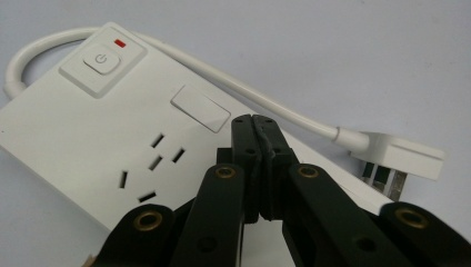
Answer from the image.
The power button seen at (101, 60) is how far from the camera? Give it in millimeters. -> 125
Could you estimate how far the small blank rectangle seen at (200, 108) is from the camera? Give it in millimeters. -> 125
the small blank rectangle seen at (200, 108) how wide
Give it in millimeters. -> 14
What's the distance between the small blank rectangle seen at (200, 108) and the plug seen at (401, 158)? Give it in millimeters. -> 105
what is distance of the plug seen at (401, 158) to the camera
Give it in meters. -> 0.121
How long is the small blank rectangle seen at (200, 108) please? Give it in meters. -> 0.029
